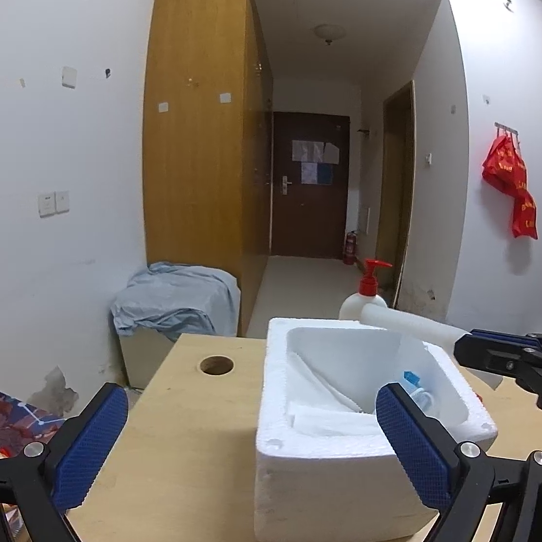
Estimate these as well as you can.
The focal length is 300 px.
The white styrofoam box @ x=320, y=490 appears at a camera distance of 16 cm.
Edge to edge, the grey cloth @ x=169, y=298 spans 67 cm.
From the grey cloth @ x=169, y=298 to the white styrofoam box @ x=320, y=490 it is 132 cm.
